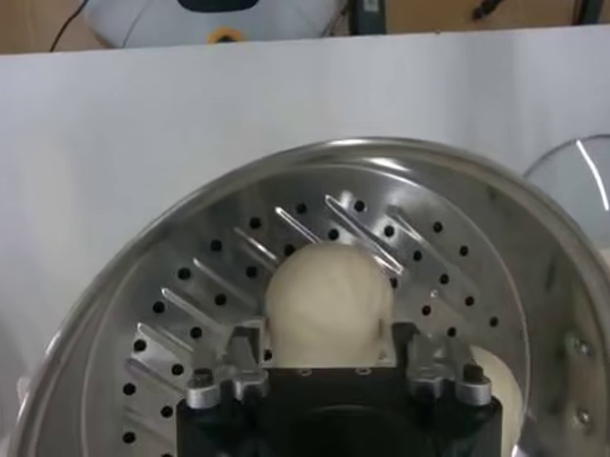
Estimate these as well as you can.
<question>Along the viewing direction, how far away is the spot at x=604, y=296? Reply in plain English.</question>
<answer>Roughly 21.7 cm.</answer>
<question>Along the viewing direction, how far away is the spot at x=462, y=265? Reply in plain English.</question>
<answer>Roughly 26.6 cm.</answer>
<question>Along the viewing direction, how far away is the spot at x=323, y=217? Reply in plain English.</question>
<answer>Roughly 25.6 cm.</answer>
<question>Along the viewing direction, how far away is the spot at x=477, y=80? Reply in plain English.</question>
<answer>Roughly 43.2 cm.</answer>
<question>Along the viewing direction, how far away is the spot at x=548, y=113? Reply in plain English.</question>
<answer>Roughly 45.6 cm.</answer>
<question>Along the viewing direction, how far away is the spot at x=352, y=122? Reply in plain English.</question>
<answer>Roughly 40.1 cm.</answer>
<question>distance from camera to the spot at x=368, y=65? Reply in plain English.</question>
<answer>40.1 cm, roughly.</answer>
